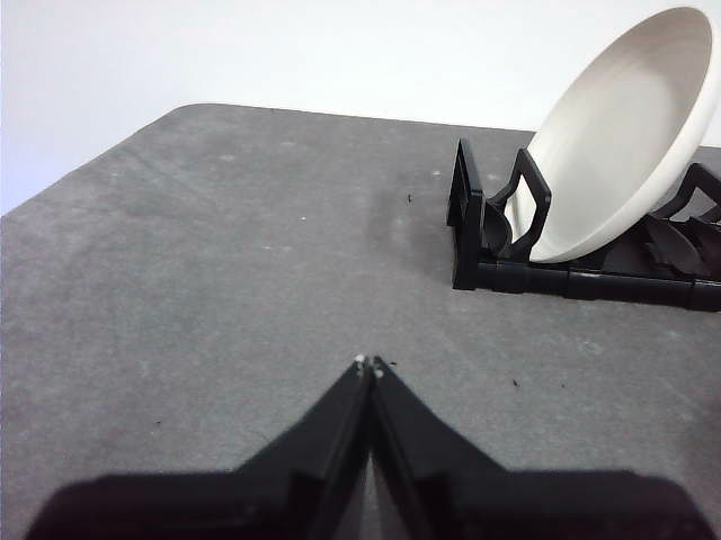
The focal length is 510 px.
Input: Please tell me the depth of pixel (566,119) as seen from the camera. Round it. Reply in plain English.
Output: Relative to the camera, pixel (566,119) sits at a depth of 46 cm.
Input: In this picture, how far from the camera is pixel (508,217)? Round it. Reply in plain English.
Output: The estimated depth of pixel (508,217) from the camera is 45 cm.
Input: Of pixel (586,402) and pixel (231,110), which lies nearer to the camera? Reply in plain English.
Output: Of pixel (586,402) and pixel (231,110), the shallower in depth is pixel (586,402).
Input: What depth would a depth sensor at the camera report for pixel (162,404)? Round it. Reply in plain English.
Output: The camera is separated from pixel (162,404) by 27 cm.
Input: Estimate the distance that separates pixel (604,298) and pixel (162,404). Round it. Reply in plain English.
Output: The vector from pixel (604,298) to pixel (162,404) has a length of 31 cm.
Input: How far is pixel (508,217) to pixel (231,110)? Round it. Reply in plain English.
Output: The estimated distance from pixel (231,110) to pixel (508,217) is 45 cm.
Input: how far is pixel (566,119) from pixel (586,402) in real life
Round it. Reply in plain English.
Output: The direct distance between pixel (586,402) and pixel (566,119) works out to 27 cm.
